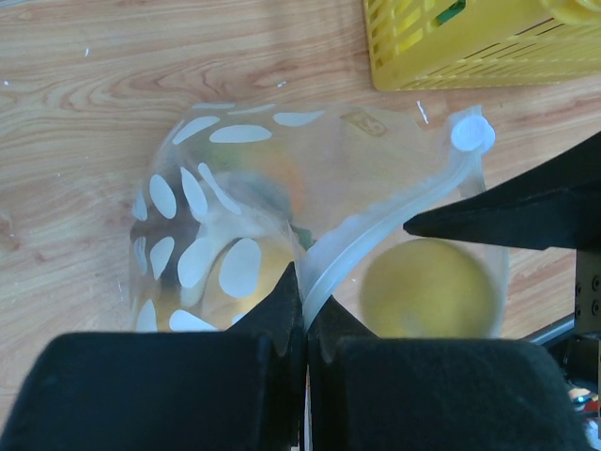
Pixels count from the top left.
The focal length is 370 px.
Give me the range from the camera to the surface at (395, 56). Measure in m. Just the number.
0.311
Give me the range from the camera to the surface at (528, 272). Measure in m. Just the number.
0.446
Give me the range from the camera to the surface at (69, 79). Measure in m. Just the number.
0.296
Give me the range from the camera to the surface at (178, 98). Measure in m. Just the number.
0.321
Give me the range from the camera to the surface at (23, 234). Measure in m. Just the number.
0.291
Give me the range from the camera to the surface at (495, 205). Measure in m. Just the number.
0.140
